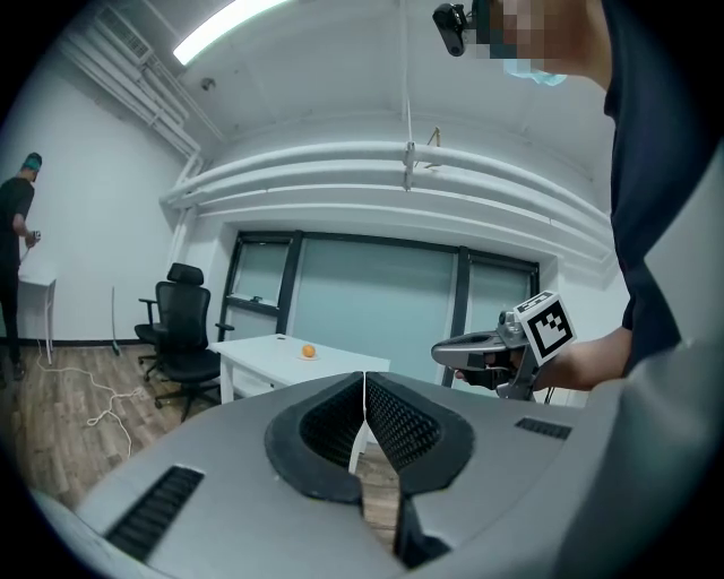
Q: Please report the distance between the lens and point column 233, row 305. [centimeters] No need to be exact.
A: Roughly 185cm from the viewpoint.
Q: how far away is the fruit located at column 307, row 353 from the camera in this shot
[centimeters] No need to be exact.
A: 91cm.
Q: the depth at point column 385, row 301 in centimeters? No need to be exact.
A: Maybe 163cm.
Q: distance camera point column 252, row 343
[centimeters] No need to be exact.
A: Looks like 95cm.
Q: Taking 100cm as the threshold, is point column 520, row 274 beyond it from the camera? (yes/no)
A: Yes.
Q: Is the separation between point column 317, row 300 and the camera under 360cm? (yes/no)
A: Yes.
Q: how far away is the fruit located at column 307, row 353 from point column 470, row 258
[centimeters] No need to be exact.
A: Estimated: 161cm.
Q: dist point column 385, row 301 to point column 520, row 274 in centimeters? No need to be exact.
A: Just about 151cm.
